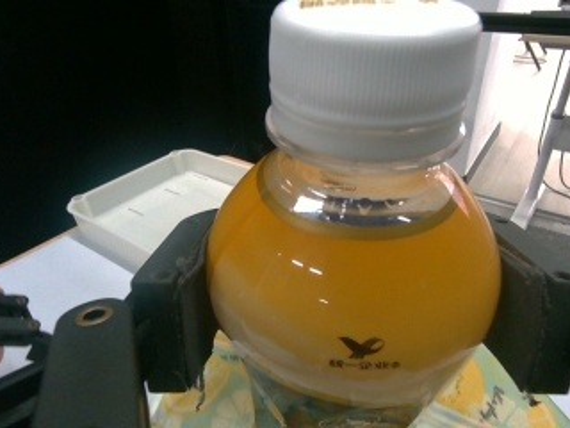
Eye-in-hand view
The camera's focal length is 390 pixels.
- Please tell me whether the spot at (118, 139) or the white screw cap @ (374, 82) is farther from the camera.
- The spot at (118, 139).
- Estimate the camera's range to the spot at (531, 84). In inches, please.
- 112.7 inches.
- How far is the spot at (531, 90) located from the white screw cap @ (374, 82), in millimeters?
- 3391 millimeters.
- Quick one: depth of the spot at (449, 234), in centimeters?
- 6.9 centimeters.
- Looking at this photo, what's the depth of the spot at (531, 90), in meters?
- 2.761 meters.
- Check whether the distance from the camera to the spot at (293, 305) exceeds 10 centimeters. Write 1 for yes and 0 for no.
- 0
